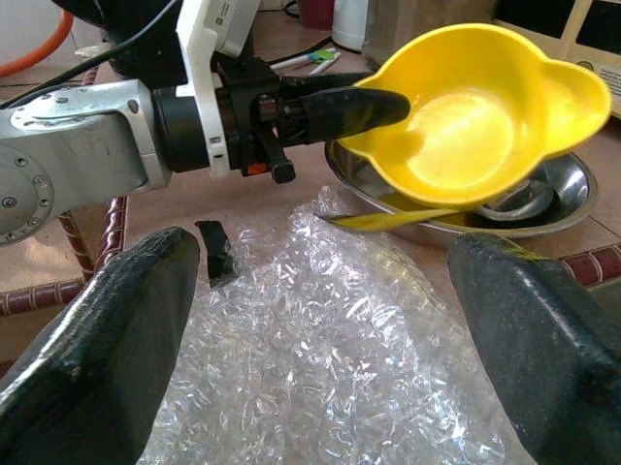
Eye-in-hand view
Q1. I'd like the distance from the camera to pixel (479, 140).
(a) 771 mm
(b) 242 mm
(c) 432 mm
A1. b

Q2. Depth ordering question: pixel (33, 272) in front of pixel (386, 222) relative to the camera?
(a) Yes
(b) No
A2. b

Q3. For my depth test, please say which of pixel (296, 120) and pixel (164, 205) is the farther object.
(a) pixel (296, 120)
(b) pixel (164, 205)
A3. b

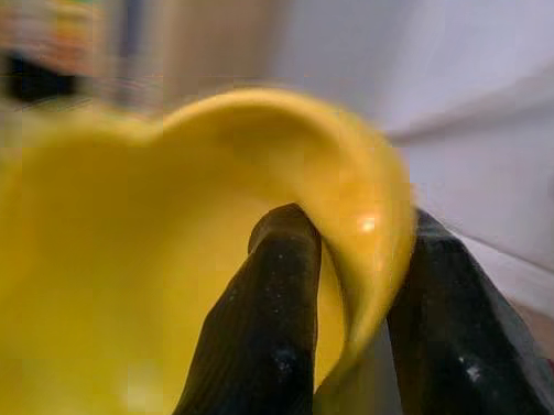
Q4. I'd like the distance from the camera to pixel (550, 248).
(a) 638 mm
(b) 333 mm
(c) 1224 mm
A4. b

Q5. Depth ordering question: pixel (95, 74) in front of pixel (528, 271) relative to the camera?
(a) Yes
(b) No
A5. a

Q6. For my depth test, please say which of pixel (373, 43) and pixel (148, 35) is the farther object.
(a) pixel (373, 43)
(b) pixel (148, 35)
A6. a

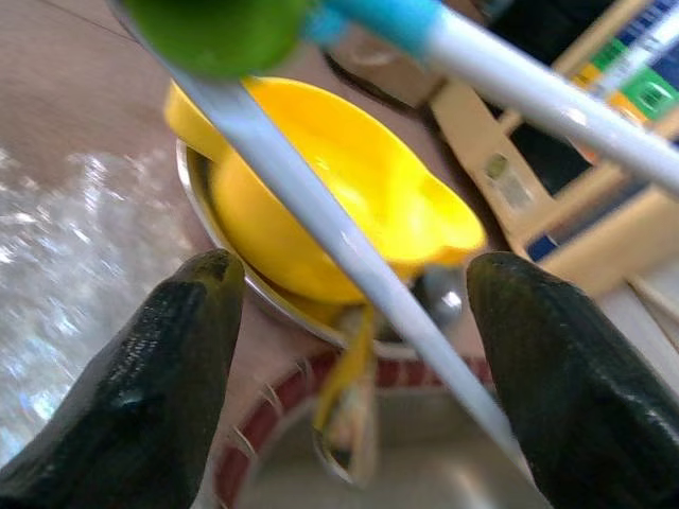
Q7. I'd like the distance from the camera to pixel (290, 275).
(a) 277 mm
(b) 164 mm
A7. b

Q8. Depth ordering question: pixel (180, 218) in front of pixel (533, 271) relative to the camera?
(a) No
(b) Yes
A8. a

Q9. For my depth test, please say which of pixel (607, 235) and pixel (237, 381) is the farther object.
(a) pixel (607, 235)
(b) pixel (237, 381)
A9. a

